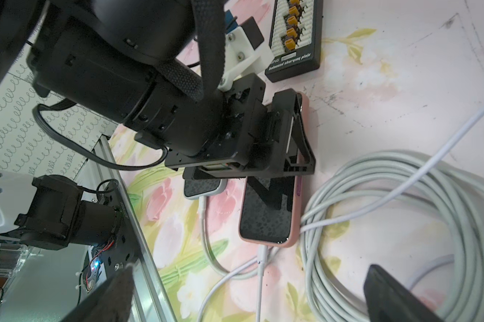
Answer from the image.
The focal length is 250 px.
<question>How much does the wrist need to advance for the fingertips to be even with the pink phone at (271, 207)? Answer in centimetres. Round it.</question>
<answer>About 12 cm.</answer>
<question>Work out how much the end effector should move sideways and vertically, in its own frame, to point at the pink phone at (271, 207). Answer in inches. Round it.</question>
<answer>Right 1 in, down 3 in.</answer>
